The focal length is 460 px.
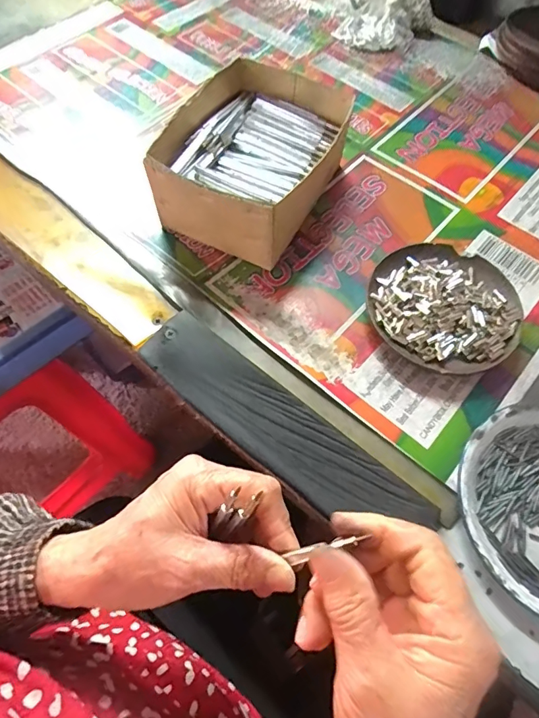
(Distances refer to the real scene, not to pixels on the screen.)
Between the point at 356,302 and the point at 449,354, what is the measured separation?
82 mm

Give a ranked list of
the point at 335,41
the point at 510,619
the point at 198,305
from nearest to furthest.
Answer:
1. the point at 510,619
2. the point at 198,305
3. the point at 335,41

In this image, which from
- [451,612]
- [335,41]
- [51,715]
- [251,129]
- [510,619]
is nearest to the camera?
[451,612]

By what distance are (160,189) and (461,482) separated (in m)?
0.299

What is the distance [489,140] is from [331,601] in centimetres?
46.2

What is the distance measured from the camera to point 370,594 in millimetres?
195

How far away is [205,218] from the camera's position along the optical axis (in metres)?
0.366

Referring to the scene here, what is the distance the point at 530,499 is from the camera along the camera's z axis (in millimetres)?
297

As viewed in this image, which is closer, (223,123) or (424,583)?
(424,583)

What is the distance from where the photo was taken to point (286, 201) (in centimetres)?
32.9

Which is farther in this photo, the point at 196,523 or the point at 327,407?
the point at 327,407

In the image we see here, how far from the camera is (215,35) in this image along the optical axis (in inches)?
20.93

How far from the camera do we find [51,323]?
0.459 meters

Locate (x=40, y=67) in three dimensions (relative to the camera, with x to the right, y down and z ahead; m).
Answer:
(-0.249, -0.317, 0.503)

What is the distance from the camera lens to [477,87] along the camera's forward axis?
506 millimetres

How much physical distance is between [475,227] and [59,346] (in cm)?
43.2

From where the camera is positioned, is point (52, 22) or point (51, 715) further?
point (52, 22)

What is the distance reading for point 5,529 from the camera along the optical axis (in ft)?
0.859

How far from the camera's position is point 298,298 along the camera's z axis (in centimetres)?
37.1

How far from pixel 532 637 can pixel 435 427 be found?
0.131m

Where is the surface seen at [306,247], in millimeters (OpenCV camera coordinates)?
(32, -95, 395)

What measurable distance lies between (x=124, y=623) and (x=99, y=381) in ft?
2.491

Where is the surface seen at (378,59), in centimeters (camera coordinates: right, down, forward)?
(12.3, -33.7, 52.1)
